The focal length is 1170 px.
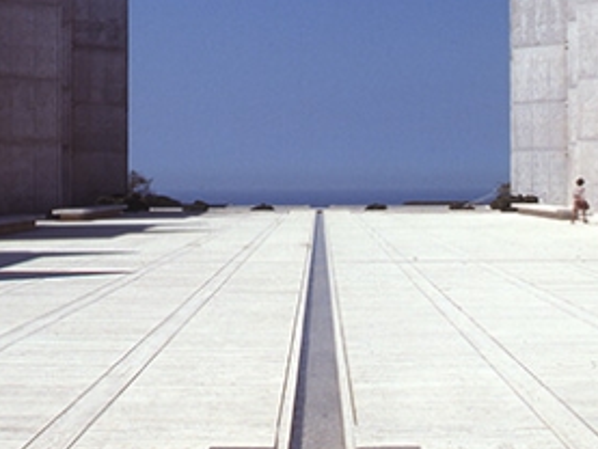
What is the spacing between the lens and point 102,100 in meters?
51.6

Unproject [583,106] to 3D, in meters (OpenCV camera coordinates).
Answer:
(10.44, -4.32, 42.36)

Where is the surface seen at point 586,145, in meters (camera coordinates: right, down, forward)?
(10.47, -2.89, 42.23)

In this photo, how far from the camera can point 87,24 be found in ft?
167

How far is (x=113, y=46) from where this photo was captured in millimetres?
51549

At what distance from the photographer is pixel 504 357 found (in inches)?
379

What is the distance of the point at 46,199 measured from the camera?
41.5 metres

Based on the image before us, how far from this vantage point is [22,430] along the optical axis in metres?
7.02

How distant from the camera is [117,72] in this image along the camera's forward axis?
51.8 meters

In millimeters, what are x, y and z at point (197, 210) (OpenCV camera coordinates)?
(-4285, -632, 49802)

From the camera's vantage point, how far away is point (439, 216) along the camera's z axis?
138 ft

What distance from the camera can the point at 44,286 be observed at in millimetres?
15886
